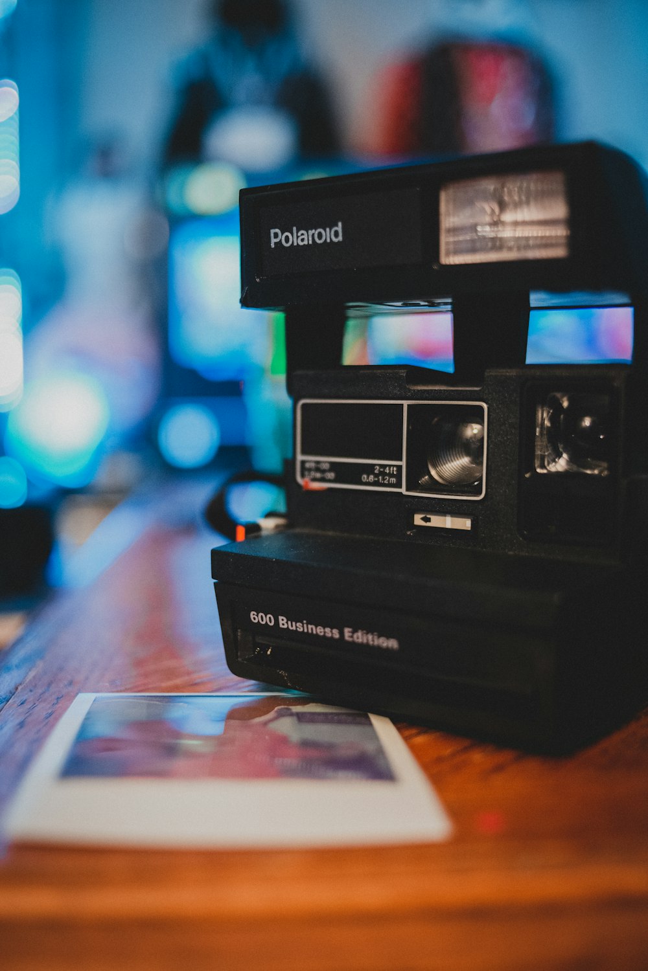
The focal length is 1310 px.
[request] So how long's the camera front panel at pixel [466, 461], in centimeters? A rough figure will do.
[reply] Roughly 9 cm
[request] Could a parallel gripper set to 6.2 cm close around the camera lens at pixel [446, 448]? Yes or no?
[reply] Yes
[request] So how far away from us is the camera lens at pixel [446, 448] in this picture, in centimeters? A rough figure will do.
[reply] Roughly 39 cm
